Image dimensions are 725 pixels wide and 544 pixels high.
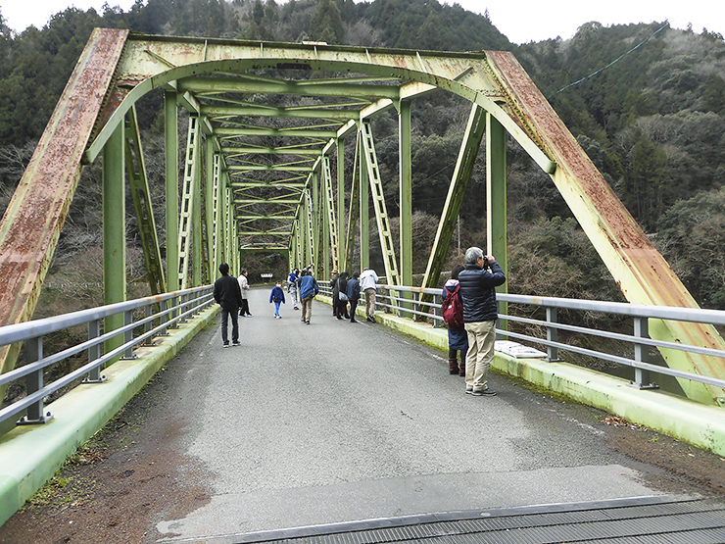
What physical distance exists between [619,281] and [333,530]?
171 inches

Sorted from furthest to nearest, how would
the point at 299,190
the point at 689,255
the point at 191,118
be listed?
the point at 299,190 > the point at 689,255 > the point at 191,118

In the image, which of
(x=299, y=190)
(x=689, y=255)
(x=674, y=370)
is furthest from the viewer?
(x=299, y=190)

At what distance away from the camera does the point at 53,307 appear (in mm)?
22781

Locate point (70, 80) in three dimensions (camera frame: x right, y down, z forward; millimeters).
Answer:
(-3899, -2547, 7547)

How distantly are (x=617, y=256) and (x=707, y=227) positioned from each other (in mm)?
26825

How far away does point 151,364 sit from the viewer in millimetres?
6996

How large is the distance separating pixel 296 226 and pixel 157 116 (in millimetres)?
15262

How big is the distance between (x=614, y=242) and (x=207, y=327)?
425 inches

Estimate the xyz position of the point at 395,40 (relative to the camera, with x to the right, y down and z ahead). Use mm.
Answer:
(3769, -26549, 65000)

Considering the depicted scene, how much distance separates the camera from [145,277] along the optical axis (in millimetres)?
29375

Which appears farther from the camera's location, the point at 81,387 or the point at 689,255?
the point at 689,255

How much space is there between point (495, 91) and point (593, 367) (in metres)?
18.6

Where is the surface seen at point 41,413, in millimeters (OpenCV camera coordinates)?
(-2278, 1002, 4020)

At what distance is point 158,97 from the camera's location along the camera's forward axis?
49.5 m

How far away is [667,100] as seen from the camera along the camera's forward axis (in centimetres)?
5231

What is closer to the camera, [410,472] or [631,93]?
[410,472]

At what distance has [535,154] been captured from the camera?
755 centimetres

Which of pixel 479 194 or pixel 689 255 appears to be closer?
pixel 689 255

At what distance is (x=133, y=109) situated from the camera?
8.64m

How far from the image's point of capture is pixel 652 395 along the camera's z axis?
4711 millimetres

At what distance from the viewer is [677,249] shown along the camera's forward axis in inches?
1176

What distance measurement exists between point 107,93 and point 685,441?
297 inches
